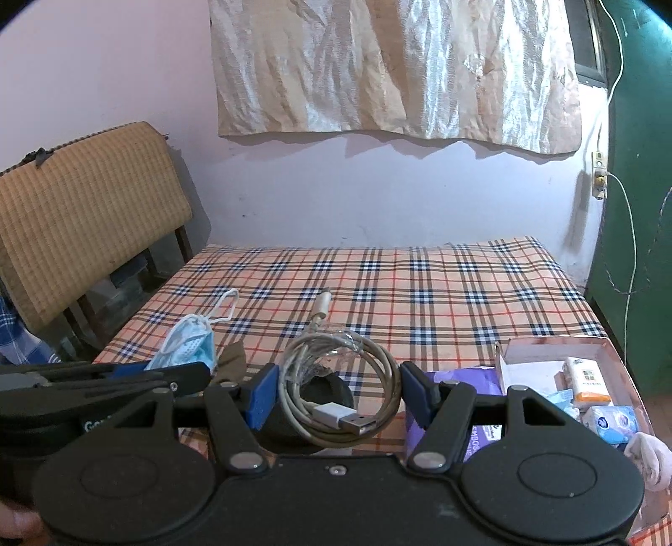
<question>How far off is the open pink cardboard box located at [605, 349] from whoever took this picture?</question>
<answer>I'd estimate 0.318 m.</answer>
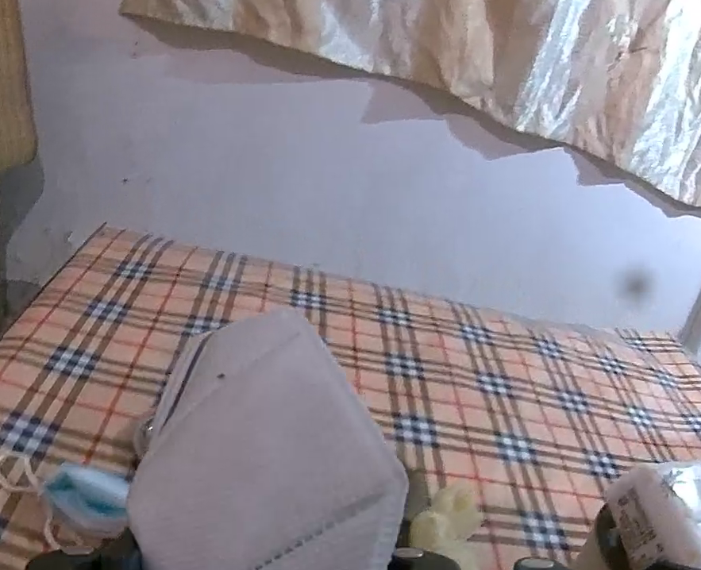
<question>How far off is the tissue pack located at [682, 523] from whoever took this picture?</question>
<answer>I'd estimate 0.163 m.</answer>
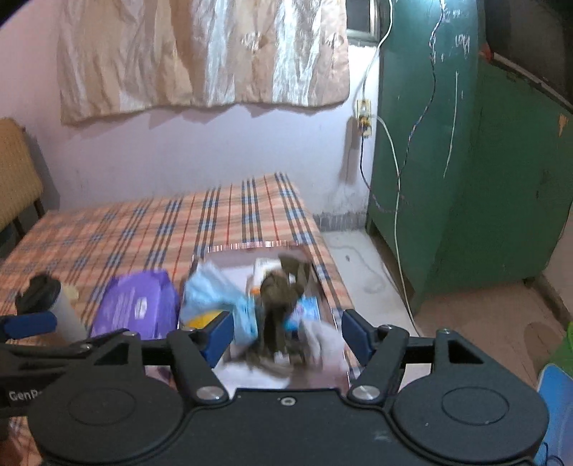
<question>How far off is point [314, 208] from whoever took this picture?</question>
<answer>I'd estimate 1.271 m.</answer>
